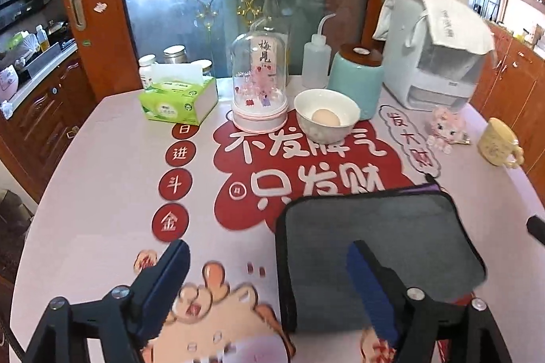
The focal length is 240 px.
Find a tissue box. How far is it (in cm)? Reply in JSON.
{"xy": [176, 102], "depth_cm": 40.9}
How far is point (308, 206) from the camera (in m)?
0.33
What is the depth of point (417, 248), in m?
0.28
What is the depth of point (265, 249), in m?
0.30
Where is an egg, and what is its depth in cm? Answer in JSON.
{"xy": [327, 115], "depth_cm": 40.0}
